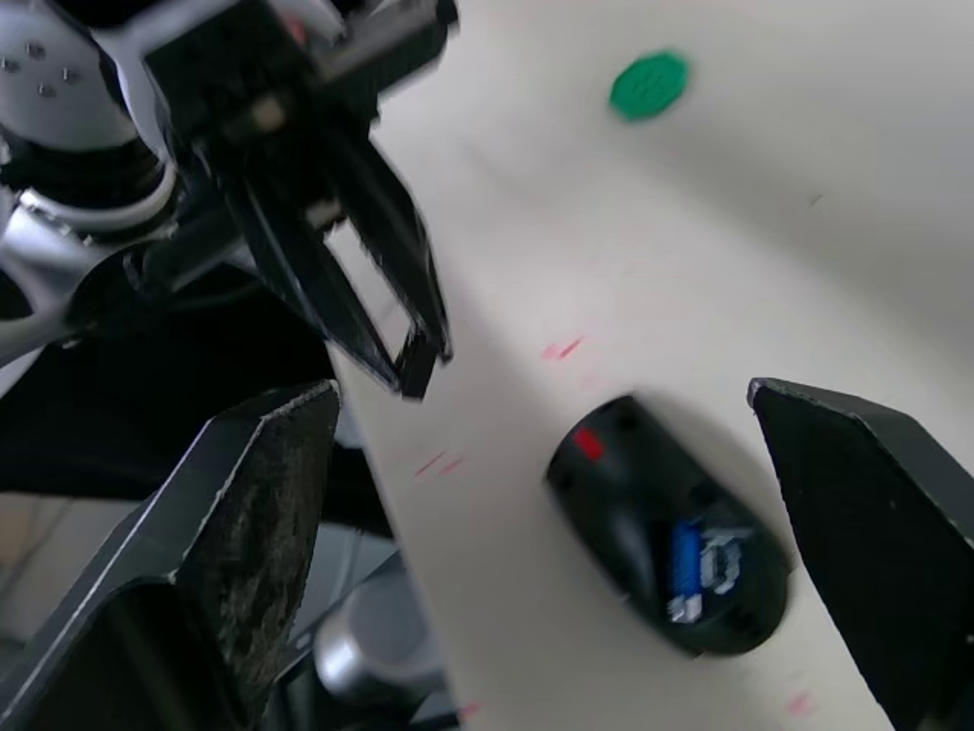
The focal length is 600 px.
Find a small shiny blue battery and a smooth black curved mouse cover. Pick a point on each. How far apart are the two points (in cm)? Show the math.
Small shiny blue battery: pixel (685, 608), depth ≈ 20.9 cm
Smooth black curved mouse cover: pixel (627, 486), depth ≈ 22.9 cm
Difference in the image plane ≈ 4.2 cm
Depth difference = 22.9 − 20.9 = 2.0 cm
Distance = √(difference in the image plane² + depth difference²) = √(4.2² + 2.0²) = 4.7 cm
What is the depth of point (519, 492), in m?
0.28
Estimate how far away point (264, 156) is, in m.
0.15
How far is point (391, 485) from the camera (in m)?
0.33
